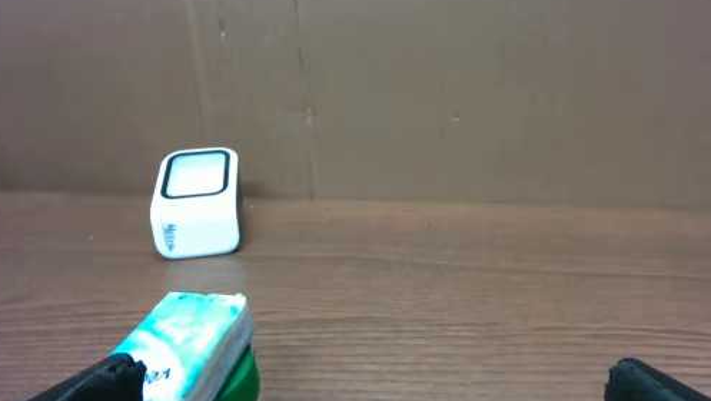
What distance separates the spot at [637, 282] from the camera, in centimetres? 42.7 centimetres
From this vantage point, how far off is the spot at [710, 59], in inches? 19.5 inches
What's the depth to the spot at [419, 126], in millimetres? 595 millimetres
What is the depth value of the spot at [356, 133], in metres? 0.615 metres
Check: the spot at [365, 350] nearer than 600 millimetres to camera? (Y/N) Y
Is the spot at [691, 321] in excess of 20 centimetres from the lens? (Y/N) Y
